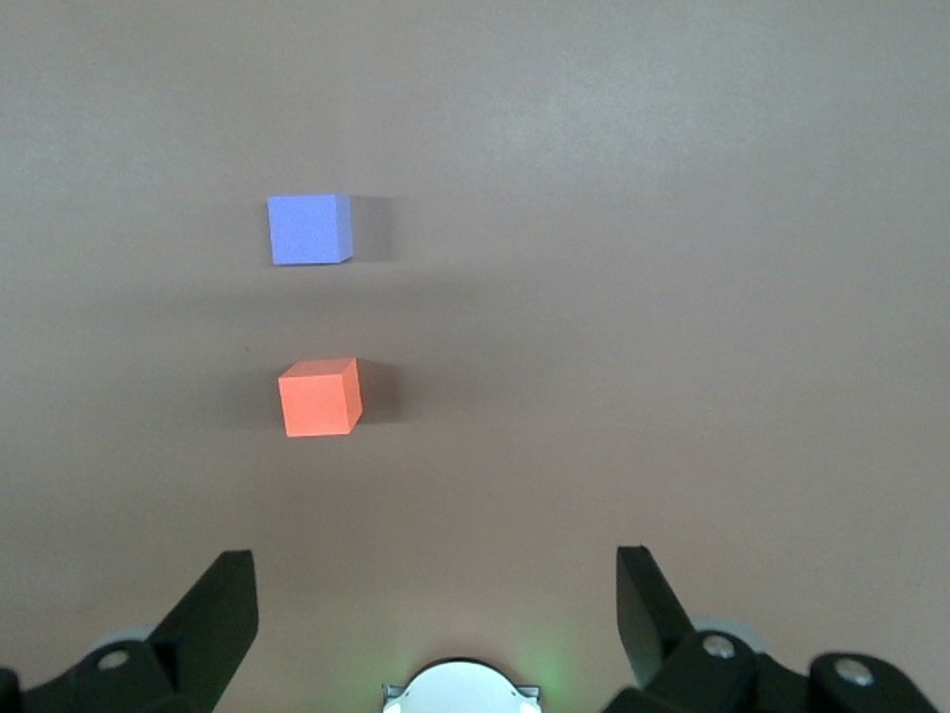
to get centred horizontally in the frame, the orange block at <320, 392> needs to go right.
The orange block at <320, 392> is the target; the vertical direction the blue block at <309, 225> needs to travel in the image is down.
Best lateral move for the gripper to line up with the blue block at <309, 225>: left.
